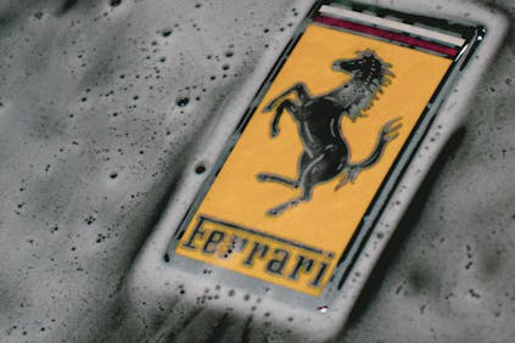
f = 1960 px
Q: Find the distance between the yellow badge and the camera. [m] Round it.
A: About 0.51 m from the camera.
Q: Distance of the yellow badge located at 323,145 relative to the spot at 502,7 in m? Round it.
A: It's about 0.06 m.
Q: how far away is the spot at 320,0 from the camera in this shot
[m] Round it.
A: The camera is 0.54 m from the spot at 320,0.
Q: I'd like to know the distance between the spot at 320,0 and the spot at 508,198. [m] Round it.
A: That's roughly 0.09 m.
